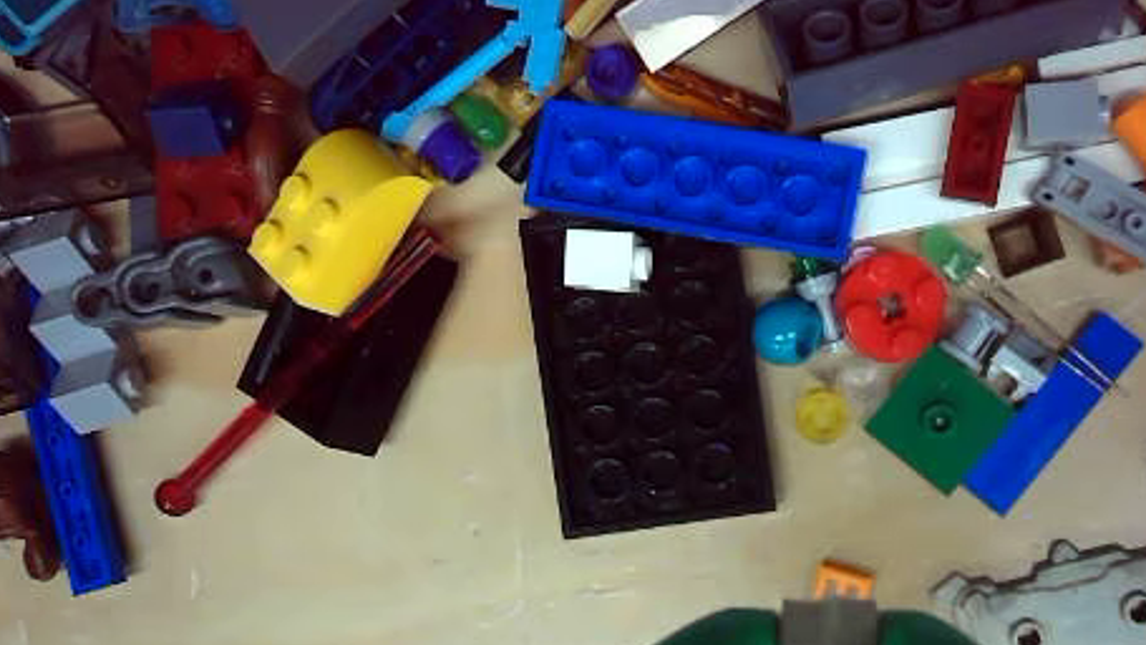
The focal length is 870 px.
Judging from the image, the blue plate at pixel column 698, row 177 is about 7 cm long.
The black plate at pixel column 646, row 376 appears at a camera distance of 20 cm.
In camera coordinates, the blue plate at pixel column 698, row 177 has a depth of 19 cm.
